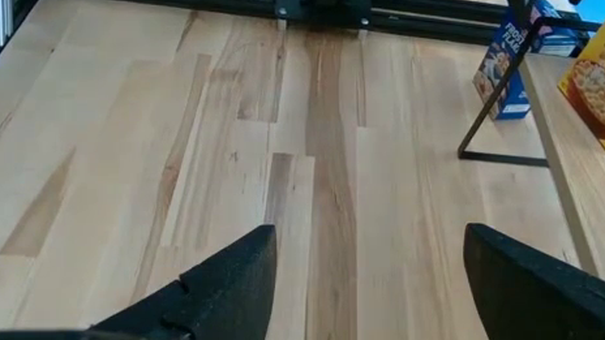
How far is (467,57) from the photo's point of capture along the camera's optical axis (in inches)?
22.12

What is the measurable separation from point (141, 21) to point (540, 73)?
18.40 inches

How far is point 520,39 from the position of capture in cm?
43.2

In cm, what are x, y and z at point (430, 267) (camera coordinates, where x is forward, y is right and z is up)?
(38.6, 12.0, -9.1)

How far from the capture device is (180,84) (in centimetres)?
49.4

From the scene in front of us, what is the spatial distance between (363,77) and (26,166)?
37.0cm

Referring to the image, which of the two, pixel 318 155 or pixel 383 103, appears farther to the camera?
pixel 383 103

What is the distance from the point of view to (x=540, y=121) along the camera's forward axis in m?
0.305

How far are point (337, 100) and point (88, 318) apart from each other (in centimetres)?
32.7

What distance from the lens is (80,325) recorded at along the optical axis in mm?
342

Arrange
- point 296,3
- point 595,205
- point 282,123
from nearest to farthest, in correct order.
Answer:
point 595,205, point 282,123, point 296,3

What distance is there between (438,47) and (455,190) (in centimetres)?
23.3

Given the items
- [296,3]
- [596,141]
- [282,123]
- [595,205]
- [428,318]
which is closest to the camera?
[595,205]

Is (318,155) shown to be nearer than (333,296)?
No

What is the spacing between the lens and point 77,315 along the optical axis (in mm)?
346

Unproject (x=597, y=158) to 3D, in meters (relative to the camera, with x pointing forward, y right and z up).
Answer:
(0.281, 0.208, 0.008)

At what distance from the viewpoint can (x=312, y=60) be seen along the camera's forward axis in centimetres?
53.4

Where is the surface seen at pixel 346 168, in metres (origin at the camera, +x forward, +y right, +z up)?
(0.443, 0.047, 0.002)

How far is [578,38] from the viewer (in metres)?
0.395

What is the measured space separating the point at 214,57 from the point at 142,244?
0.815 feet

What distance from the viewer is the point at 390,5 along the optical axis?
59.1cm

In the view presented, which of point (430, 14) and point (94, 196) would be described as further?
point (430, 14)

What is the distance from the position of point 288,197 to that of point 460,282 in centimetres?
18.1
